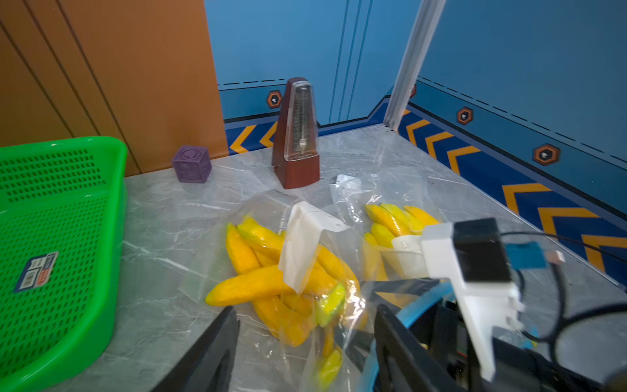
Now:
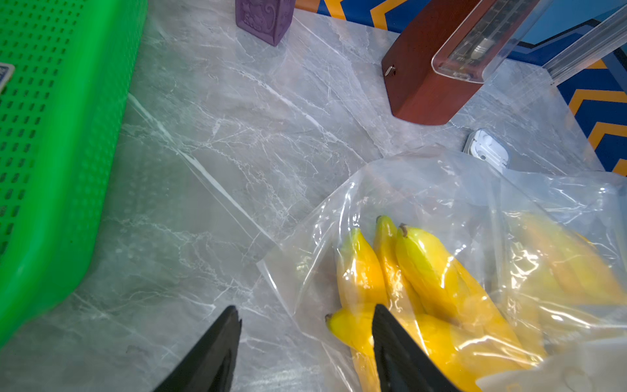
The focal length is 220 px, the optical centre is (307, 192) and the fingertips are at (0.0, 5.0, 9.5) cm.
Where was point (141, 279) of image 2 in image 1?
[143, 332]
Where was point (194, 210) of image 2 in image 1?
[169, 284]
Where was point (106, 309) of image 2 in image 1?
[124, 355]
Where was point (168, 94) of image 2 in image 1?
[144, 232]
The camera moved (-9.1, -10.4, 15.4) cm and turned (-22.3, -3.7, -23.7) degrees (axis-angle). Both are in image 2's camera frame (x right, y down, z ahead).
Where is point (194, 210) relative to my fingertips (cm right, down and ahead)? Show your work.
Same point in image 1: (169, 284)
Lens distortion: small, but non-square pixels can throw off triangulation
Depth by eye ≈ 19.0 cm
Right of the camera = (x − centre x) × depth / focal length = (194 − 307) × 19.0 / 220 = -9.8 cm
Down from the camera = (y − centre y) × depth / focal length = (210 − 192) × 19.0 / 220 = 1.6 cm
Offset = (right, down, depth) − fingertips = (-9.8, 1.6, 19.0) − (0.0, 5.0, 9.5) = (-9.8, -3.4, 9.5) cm
Between the fingers? no
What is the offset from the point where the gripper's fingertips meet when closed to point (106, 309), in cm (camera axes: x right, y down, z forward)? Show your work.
Same point in image 1: (124, 355)
Lens distortion: small
Without the rotation = (124, 355) rotated by (22.3, 3.7, 23.7) degrees = (141, 180)
Disparity in y = 180 − 309 = -129 px
Pixels from centre = 180 − 192 = -12 px
Depth = (focal length × move down − pixels from centre × move ahead) / disparity = (220 × (-10.4) − (-12) × 15.4) / (-129) = (-2288 − (-184.8)) / (-129) = -2103.2 / (-129) = 16.3 cm
Right of the camera ≈ -14.9 cm
Down from the camera ≈ 8.2 cm
Offset = (right, down, depth) − fingertips = (-14.9, 8.2, 16.3) − (0.0, 5.0, 9.5) = (-14.9, 3.2, 6.8) cm
Between the fingers? no
